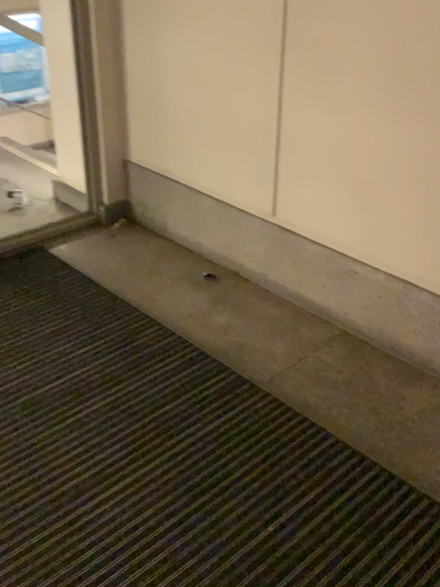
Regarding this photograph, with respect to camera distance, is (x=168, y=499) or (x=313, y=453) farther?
(x=313, y=453)

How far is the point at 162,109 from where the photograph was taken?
2980 mm

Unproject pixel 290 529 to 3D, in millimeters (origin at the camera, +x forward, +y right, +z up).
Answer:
(1823, 179, -597)

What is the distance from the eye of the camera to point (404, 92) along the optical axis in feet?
6.80

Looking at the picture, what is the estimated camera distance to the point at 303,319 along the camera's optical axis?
266 cm

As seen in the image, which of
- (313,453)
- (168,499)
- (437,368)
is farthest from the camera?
(437,368)

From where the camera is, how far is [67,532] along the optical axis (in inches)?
71.6

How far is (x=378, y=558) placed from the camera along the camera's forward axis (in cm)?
175

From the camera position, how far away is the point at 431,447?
6.79 feet

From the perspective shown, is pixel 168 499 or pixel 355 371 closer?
pixel 168 499

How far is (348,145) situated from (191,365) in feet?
3.03

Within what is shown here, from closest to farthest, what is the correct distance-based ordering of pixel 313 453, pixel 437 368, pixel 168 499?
pixel 168 499 < pixel 313 453 < pixel 437 368

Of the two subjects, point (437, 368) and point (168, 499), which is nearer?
point (168, 499)

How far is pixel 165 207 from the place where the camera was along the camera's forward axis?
10.4ft

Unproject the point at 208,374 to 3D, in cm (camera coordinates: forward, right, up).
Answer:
(238, -4, -27)

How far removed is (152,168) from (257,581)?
198 cm

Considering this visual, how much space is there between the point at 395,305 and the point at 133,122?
1.51 m

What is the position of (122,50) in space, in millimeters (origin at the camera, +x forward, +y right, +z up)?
(3010, -430, 1074)

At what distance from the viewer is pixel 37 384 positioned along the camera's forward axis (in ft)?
7.63

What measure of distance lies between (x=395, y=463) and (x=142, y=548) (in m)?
0.75

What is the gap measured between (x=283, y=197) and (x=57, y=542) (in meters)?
1.45

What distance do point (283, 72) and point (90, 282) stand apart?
117 centimetres

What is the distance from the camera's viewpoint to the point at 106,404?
7.37 feet
